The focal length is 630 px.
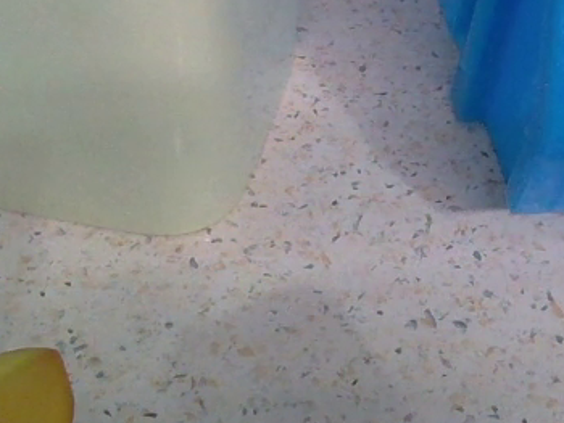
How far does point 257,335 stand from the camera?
0.18 metres

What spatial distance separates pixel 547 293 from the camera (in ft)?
0.63

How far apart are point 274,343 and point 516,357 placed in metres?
0.07

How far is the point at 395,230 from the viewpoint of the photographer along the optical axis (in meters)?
0.21

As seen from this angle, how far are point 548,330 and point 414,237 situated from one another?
0.05 metres

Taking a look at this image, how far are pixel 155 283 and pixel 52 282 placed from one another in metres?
0.03

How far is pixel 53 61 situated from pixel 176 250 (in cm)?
7.4

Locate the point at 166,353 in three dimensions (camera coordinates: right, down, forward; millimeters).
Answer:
(-31, 39, 183)

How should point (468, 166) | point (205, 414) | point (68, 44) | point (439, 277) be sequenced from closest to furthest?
1. point (68, 44)
2. point (205, 414)
3. point (439, 277)
4. point (468, 166)

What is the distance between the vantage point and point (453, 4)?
0.794 feet

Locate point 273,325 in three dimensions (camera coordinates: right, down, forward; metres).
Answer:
(-0.002, 0.033, 0.187)

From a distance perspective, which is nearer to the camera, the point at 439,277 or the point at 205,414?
the point at 205,414

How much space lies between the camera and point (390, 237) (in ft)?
0.67

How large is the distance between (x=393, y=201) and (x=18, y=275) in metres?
0.12

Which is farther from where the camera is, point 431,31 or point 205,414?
point 431,31

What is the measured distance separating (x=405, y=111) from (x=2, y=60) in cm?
14.3

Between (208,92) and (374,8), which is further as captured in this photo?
(374,8)

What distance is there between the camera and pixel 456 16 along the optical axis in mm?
238

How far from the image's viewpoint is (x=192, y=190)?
18.9cm

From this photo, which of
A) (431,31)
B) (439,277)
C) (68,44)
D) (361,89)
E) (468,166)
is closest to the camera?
(68,44)

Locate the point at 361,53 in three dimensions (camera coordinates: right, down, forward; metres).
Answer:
(0.034, -0.067, 0.262)

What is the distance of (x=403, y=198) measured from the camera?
0.21 m

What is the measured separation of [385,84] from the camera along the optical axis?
25.0 centimetres
